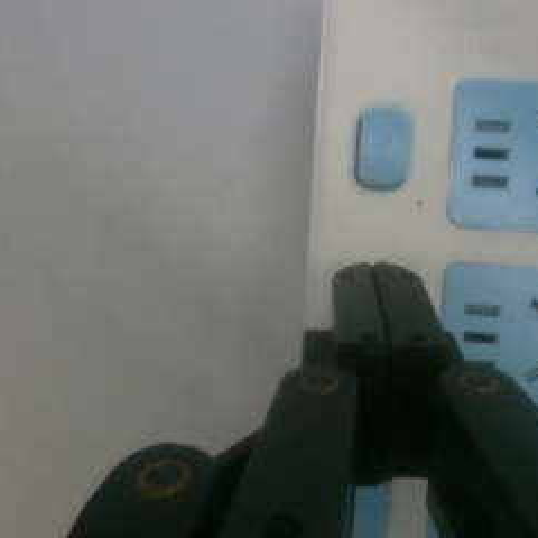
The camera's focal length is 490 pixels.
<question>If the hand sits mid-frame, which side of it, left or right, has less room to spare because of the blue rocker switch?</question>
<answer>Right</answer>
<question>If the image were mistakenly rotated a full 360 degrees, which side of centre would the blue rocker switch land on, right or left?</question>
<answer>Right</answer>
